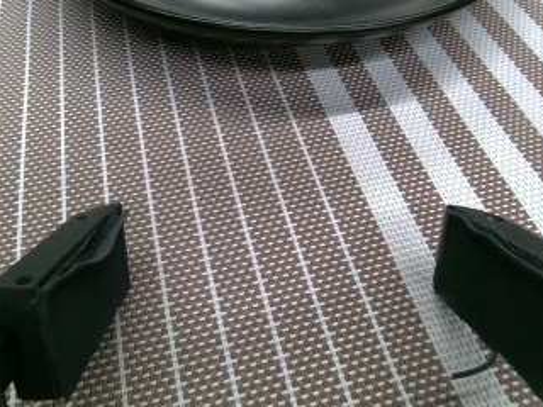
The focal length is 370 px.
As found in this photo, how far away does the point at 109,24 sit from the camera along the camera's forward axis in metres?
0.15

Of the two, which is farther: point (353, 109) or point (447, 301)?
point (353, 109)

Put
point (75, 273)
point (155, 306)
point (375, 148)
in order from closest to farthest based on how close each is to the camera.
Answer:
1. point (75, 273)
2. point (155, 306)
3. point (375, 148)

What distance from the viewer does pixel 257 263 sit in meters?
0.10

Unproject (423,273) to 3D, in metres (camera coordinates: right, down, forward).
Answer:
(0.042, 0.019, 0.104)

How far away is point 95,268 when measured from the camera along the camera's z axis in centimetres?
7.1

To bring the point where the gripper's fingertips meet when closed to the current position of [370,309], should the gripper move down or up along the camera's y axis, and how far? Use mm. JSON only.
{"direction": "down", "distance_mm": 21}

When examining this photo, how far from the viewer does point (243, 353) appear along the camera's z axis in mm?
91

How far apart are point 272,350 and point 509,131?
109 millimetres

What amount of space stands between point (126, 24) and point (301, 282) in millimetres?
126

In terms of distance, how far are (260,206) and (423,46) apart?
0.10 meters

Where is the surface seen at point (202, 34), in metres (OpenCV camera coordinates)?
(-0.021, -0.053, 0.113)

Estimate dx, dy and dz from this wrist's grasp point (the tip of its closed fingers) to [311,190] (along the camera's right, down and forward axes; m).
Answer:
(0.010, -0.011, 0.001)

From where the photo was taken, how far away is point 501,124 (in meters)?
0.13

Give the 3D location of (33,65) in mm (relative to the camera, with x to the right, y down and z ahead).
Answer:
(-91, -53, 135)

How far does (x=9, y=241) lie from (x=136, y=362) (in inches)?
2.07

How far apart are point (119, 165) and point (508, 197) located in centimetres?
12.2

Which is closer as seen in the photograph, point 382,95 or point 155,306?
point 155,306

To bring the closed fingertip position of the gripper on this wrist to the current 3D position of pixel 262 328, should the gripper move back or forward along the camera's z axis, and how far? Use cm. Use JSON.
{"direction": "back", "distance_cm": 1.9}

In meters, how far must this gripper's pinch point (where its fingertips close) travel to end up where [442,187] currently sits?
0.05

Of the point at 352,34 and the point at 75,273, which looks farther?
the point at 352,34

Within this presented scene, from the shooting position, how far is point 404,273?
0.341 feet

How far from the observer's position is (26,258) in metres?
0.06

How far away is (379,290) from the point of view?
10.1 cm

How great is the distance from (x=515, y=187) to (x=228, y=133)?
93 millimetres

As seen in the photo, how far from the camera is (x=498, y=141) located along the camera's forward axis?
0.420 feet

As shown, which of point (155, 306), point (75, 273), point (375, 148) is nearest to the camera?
point (75, 273)
